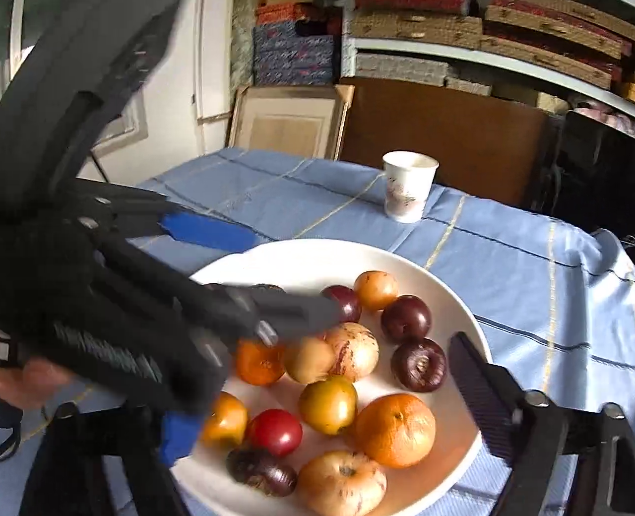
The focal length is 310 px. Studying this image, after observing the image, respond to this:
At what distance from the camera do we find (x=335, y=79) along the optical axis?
1293 mm

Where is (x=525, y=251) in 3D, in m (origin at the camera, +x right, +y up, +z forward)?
(0.291, 0.008, 0.360)

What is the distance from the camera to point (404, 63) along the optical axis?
1.06 meters

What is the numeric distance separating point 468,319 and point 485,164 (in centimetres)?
104.7

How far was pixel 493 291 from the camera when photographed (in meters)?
0.30

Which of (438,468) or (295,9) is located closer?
(438,468)

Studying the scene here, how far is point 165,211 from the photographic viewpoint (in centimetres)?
14.6

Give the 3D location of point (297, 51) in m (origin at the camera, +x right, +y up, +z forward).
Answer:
(-0.124, 1.060, 1.320)

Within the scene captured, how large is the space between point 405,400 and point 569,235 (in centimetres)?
43.4

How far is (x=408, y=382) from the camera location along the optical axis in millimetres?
195

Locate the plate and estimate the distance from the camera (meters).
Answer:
[319, 258], 0.306 meters

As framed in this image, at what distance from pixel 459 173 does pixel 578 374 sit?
107.6cm

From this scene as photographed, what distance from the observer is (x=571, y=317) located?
0.25 m

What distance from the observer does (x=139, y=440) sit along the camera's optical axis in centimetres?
6.3

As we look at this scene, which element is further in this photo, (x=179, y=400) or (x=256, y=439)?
(x=256, y=439)

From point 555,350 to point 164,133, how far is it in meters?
1.62

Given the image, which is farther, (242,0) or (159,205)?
(242,0)

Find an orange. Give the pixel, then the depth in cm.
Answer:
[395,429], 14.4 cm

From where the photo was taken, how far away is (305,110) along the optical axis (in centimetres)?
129.6
